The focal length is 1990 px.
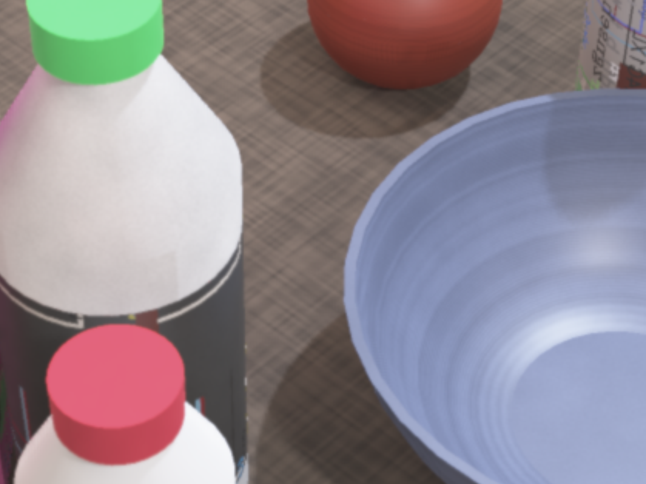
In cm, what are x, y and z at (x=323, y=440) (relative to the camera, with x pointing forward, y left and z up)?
(57.8, 0.0, -5.7)

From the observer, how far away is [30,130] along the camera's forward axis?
1.499 ft

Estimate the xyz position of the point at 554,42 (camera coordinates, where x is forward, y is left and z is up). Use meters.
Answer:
(0.708, -0.082, 0.071)

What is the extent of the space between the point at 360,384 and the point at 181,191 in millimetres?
149

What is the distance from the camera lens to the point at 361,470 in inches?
22.45

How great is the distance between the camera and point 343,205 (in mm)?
647

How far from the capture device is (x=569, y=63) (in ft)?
2.295

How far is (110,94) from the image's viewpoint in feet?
1.468

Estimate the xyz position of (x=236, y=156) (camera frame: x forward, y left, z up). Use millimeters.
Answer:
(483, 21, 21)

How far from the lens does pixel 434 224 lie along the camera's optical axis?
589 mm

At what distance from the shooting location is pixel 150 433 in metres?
0.432

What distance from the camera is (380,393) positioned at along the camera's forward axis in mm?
515

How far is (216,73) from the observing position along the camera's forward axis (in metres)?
0.694
